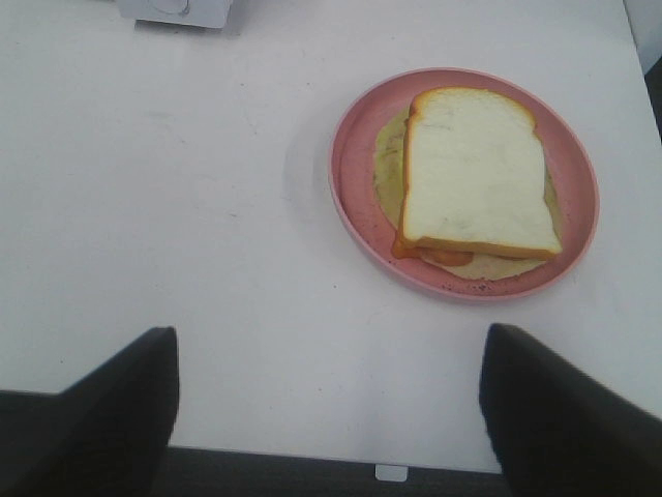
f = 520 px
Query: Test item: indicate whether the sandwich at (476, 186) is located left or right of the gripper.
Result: right
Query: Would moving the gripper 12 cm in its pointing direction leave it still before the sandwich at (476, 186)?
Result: yes
